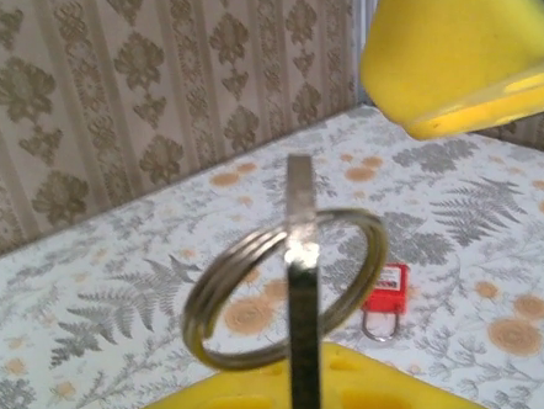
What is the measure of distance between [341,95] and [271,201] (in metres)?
0.368

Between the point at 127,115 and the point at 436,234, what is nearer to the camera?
the point at 436,234

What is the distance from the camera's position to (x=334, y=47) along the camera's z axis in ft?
2.701

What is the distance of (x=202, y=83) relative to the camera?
26.77 inches

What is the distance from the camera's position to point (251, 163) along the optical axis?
0.693 m

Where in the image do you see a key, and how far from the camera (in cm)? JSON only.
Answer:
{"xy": [390, 282], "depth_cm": 41.4}

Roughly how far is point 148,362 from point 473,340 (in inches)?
10.24

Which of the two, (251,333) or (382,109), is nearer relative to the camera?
(382,109)

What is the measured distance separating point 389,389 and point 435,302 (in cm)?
37.0

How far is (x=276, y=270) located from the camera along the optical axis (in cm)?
47.7

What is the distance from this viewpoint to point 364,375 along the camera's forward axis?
7.7cm

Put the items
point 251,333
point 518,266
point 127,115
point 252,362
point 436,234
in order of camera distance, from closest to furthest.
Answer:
point 252,362, point 251,333, point 518,266, point 436,234, point 127,115

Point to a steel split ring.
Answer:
(267, 296)

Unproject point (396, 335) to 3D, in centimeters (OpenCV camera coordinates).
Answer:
(10.2, 10.7, 38.8)

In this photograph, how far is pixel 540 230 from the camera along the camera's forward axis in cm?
48.9

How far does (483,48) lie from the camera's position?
7.0 cm

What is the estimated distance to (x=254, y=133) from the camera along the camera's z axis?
772 mm

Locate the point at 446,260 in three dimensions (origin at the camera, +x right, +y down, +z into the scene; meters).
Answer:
(0.172, 0.055, 0.465)

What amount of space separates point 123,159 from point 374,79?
0.591m
